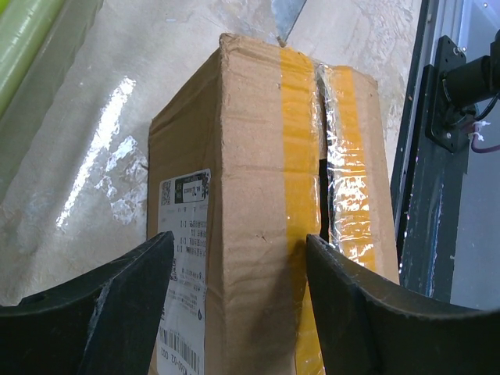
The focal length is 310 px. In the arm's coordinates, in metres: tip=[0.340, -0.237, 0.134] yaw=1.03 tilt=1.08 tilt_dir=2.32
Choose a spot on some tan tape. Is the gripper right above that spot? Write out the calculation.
Tan tape: pixel (297, 141)
Where the gripper would land: (238, 240)
Offset right in the image ≈ 0.022 m
Offset up in the image ≈ 0.047 m
Image right, in the arm's axes = (cos(yaw), sin(yaw)) = (cos(1.03), sin(1.03)) = (0.515, 0.857)
Image up, in the arm's axes = (-sin(yaw), cos(yaw)) = (-0.857, 0.515)
Move = offset right × image right + offset up × image up = 0.022 × (0.515, 0.857) + 0.047 × (-0.857, 0.515) = (-0.029, 0.043) m
Target = tip + move = (0.340, -0.237) + (-0.029, 0.043) = (0.311, -0.194) m
Distance to move = √((-0.029)² + 0.043²) = 0.052 m
Lined up (within 0.02 m)? 0.052 ≥ 0.02, so no
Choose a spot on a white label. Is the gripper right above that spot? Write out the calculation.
White label: pixel (183, 266)
Where the gripper would land: (238, 240)
Offset right in the image ≈ -0.017 m
Offset up in the image ≈ -0.014 m
Image right, in the arm's axes = (cos(yaw), sin(yaw)) = (cos(1.03), sin(1.03)) = (0.515, 0.857)
Image up, in the arm's axes = (-sin(yaw), cos(yaw)) = (-0.857, 0.515)
Move = offset right × image right + offset up × image up = -0.017 × (0.515, 0.857) + (-0.014) × (-0.857, 0.515) = (0.003, -0.022) m
Target = tip + move = (0.340, -0.237) + (0.003, -0.022) = (0.343, -0.259) m
Distance to move = √(0.003² + (-0.022)²) = 0.022 m
Lined up (within 0.02 m)? 0.022 ≥ 0.02, so no
